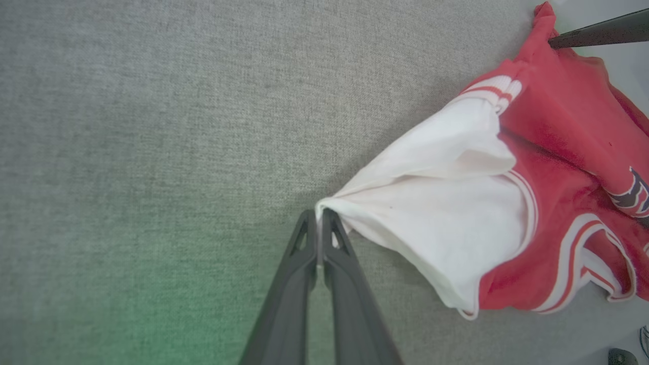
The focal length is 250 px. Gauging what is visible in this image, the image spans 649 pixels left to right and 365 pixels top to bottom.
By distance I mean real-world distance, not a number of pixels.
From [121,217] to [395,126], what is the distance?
5.61 inches

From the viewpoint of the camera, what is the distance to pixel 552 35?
0.231 meters

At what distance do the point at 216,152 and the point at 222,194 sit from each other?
20 millimetres

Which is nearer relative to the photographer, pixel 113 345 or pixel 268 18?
pixel 113 345

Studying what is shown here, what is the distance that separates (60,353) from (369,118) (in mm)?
172

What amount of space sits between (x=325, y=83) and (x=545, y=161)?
18.1 centimetres

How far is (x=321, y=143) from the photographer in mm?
132

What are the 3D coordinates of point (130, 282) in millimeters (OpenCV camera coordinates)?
(-76, 42, 97)

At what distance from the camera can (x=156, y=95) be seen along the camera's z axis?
0.368ft

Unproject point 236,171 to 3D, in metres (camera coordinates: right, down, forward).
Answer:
(-0.040, -0.002, 0.117)

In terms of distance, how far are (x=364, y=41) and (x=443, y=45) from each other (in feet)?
0.211

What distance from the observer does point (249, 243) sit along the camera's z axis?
0.113 meters

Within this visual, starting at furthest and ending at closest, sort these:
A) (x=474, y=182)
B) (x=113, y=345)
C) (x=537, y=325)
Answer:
(x=537, y=325) → (x=474, y=182) → (x=113, y=345)

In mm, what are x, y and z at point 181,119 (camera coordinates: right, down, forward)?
(-65, -26, 114)

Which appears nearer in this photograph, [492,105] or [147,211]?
[147,211]

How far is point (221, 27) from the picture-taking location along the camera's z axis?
0.425 feet

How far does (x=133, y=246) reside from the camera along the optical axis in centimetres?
9.9

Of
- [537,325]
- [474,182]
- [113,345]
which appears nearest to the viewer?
[113,345]

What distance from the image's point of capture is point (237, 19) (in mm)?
133

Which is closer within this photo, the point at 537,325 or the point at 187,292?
the point at 187,292

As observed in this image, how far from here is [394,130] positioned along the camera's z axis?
147 millimetres

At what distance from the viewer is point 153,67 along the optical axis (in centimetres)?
11.3

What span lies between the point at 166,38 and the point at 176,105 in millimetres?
34
